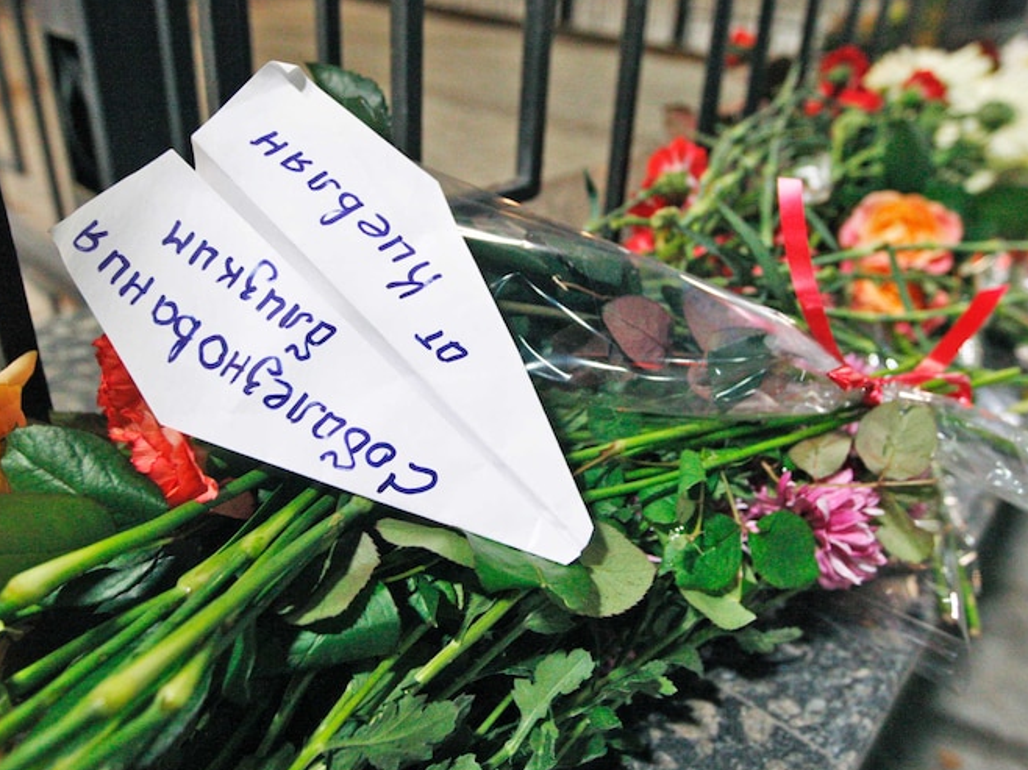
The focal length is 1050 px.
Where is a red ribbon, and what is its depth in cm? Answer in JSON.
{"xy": [822, 320], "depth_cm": 55.1}
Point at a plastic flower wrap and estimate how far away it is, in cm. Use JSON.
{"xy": [639, 325], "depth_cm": 46.9}
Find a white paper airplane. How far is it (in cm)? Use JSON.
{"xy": [322, 317], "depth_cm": 39.4}
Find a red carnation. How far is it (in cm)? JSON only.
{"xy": [149, 434], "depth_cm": 40.3}
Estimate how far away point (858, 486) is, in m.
0.495
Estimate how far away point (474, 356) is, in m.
0.397
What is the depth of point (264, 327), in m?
0.393
